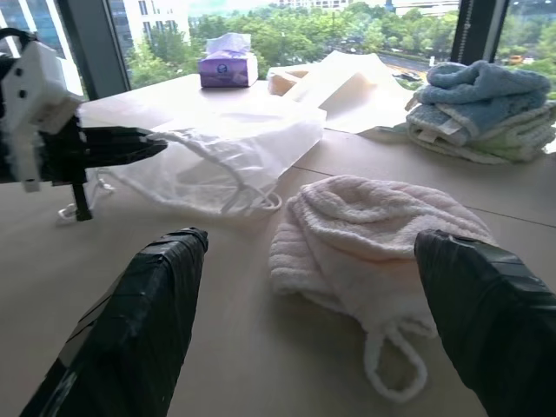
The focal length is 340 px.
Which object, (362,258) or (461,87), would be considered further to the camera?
(461,87)

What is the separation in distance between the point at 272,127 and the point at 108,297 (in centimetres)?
32.6

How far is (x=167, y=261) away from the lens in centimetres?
7.4

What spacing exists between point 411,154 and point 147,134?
30.6 centimetres

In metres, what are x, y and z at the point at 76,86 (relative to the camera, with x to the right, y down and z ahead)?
(-0.141, -0.088, 0.240)

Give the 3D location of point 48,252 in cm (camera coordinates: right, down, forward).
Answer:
(-19.7, 3.6, 29.3)

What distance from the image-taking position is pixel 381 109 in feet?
1.688

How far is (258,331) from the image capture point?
0.710 feet

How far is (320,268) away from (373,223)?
4.8 cm

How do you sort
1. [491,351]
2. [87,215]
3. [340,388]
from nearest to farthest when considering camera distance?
[491,351] → [340,388] → [87,215]

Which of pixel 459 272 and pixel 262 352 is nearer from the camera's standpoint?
pixel 459 272

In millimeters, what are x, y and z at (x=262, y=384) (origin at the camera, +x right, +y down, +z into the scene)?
(-7, 96, 188)

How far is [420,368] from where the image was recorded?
183mm

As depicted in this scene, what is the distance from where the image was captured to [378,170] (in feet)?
1.273

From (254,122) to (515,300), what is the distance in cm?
36.2

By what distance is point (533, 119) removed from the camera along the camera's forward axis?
0.380 meters

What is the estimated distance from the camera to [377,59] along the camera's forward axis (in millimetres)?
579

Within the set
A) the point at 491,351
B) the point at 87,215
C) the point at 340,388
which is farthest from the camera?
the point at 87,215

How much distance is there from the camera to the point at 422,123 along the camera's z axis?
0.417 m

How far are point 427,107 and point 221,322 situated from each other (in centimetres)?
36.4

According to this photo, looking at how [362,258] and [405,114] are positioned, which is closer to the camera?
[362,258]

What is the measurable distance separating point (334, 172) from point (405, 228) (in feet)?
0.604

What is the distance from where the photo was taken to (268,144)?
344 millimetres
